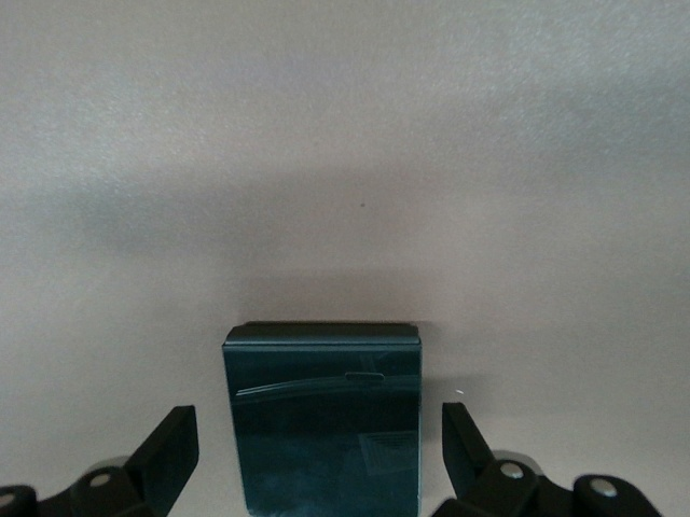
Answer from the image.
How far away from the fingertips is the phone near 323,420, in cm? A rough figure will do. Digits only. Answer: 1
